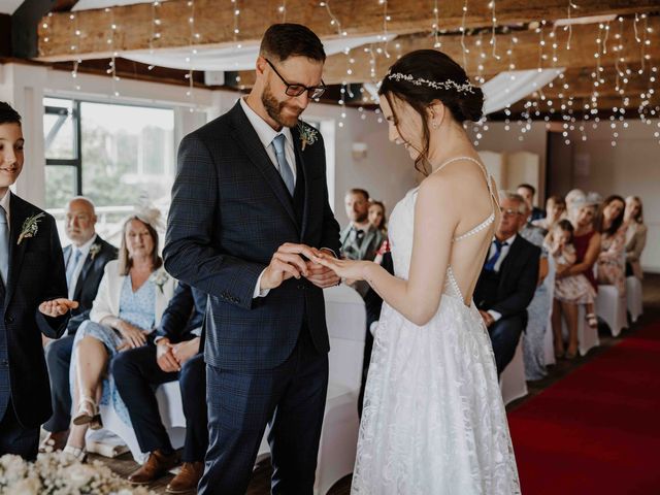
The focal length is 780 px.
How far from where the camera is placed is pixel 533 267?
5008 mm

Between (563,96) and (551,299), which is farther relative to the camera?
(563,96)

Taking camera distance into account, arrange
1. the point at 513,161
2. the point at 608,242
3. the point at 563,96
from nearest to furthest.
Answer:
the point at 608,242 → the point at 563,96 → the point at 513,161

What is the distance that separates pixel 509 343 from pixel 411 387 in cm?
289

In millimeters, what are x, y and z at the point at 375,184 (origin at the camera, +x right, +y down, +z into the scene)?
(686, -948, 11617)

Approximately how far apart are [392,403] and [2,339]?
120 centimetres

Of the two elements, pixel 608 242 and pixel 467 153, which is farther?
pixel 608 242

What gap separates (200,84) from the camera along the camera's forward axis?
843 centimetres

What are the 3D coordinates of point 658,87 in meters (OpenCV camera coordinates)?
(4.18, -2.04, 9.89)

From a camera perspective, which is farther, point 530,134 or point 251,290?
point 530,134

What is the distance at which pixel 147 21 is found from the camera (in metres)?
5.84

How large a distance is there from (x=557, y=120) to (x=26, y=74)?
10532 mm

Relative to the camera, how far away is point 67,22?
6117mm

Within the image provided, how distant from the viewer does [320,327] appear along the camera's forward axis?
2.43m

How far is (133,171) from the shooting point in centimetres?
845

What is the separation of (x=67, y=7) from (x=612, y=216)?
18.9 ft

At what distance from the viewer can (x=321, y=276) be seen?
7.22ft

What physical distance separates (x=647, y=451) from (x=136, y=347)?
2934 millimetres

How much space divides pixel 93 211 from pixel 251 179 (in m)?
3.43

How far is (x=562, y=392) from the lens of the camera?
581cm

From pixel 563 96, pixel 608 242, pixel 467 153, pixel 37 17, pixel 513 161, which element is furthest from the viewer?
pixel 513 161

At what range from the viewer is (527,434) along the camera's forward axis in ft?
15.5

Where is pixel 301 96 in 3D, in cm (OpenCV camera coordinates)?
(-8, -44, 227)
